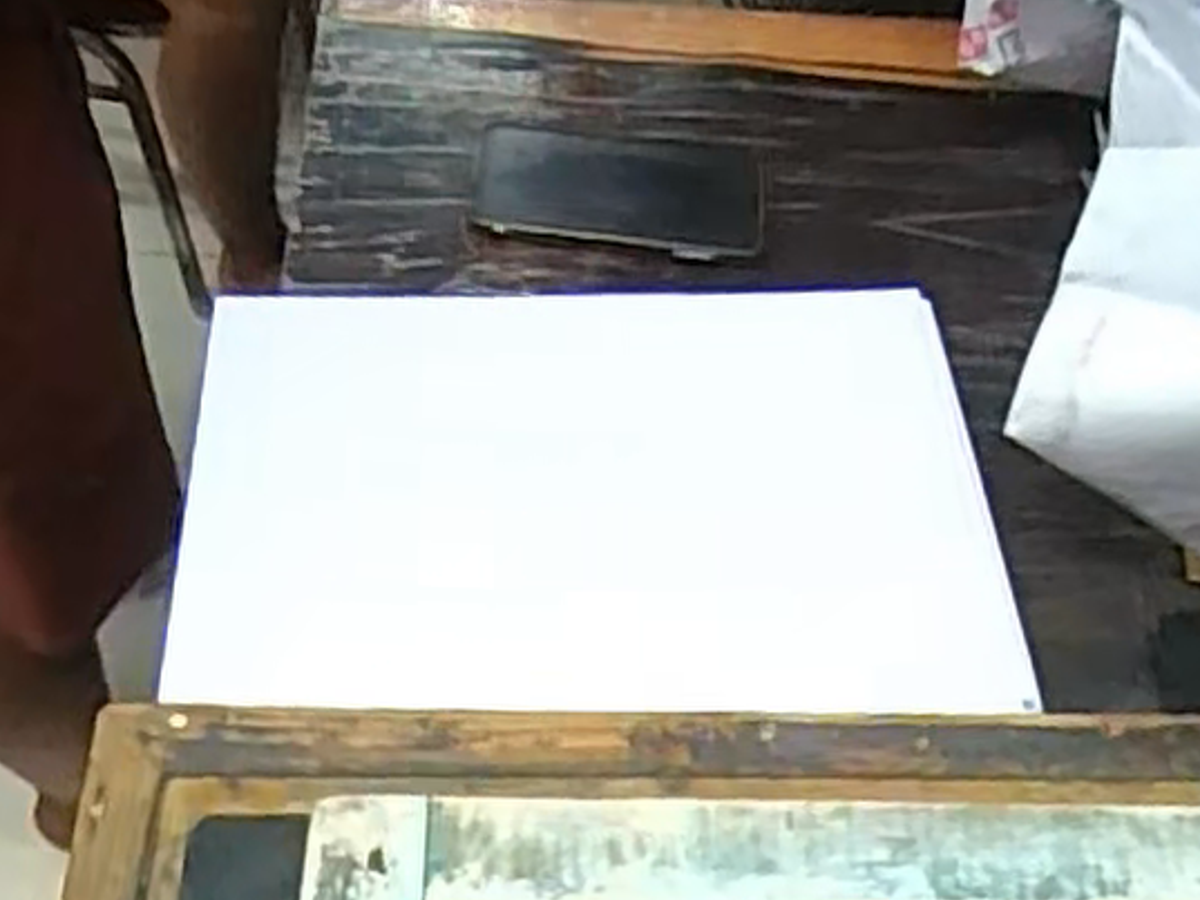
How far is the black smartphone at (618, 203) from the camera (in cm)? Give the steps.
Edges: (474, 181), (764, 210)
Real size parallel to the image plane ~ 16.2 cm
Apparent size = sqrt((764 - 474)**2 + (210 - 181)**2) = 291 px
Focal length ~ 1470 px
Depth = focal length * real size / apparent size = 1470 * 16.2 / 291 = 81.8 cm
